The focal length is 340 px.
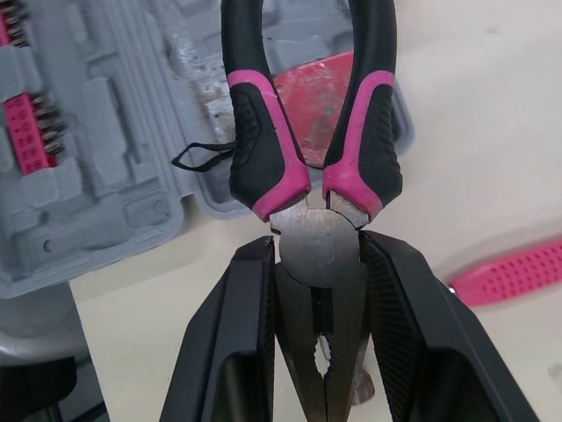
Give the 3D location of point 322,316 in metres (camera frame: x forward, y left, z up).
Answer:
(0.086, -0.010, -0.026)

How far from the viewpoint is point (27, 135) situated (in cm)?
19.6

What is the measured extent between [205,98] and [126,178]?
0.063 meters

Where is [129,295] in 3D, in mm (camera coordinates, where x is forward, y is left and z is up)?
(202, 91, -49)

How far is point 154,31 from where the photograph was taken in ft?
0.671

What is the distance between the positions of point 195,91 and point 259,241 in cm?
14.2

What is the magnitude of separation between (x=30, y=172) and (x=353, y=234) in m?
0.198

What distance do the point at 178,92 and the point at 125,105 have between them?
3.1cm

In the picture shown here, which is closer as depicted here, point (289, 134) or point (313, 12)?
point (289, 134)

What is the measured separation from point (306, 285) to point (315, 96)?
4.98 inches

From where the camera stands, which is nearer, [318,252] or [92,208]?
[318,252]

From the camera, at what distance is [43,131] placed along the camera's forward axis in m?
0.200

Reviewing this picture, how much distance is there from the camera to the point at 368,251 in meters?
0.084

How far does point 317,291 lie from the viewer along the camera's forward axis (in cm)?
8.6

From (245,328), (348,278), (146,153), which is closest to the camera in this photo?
(245,328)

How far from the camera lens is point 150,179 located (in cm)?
19.4

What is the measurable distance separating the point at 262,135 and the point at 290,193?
17mm

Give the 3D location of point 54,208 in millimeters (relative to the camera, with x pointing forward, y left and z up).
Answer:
(197, 132, 2)

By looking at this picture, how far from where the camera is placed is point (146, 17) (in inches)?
8.07

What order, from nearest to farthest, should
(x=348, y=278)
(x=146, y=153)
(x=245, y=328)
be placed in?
(x=245, y=328) → (x=348, y=278) → (x=146, y=153)

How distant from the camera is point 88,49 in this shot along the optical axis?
207mm

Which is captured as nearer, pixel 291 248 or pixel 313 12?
pixel 291 248

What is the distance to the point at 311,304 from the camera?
0.086 meters
